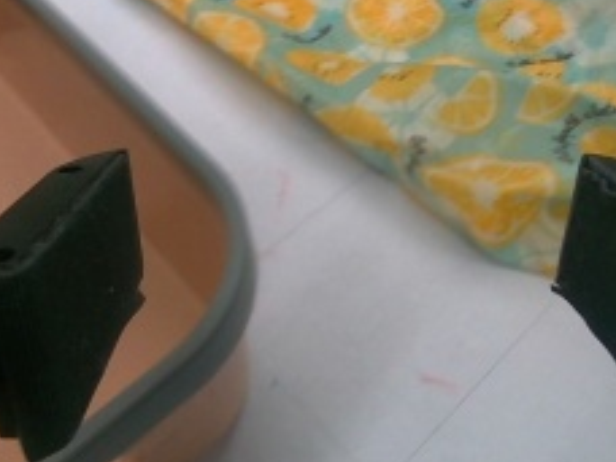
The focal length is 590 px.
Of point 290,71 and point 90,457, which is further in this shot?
point 290,71

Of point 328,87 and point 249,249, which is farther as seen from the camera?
point 328,87

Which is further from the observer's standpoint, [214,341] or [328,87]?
[328,87]

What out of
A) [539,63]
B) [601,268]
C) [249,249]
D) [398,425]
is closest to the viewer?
[601,268]

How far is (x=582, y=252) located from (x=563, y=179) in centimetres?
11.8

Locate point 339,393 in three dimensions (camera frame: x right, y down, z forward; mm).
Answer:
(11, 56, 203)

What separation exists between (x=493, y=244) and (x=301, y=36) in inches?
5.60

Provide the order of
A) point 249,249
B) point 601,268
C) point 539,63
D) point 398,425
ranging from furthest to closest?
point 539,63 > point 398,425 > point 249,249 > point 601,268

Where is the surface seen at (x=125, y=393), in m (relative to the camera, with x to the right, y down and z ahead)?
(-0.036, 0.032, 0.117)

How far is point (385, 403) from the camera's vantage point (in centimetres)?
20.0

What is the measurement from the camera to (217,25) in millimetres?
277

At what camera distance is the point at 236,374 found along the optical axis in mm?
193

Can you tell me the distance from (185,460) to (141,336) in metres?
0.051

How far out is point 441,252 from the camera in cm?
23.4

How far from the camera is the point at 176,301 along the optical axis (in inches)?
8.68

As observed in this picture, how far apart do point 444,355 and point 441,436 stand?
29mm

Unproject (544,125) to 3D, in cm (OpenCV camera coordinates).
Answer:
(9.1, -4.1, 22.6)

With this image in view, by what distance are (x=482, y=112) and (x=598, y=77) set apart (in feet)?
0.272

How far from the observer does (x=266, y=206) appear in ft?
0.810

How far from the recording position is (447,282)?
22.6cm

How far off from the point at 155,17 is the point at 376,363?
0.730 feet

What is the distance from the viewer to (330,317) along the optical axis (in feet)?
0.718

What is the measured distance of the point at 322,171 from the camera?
0.846ft
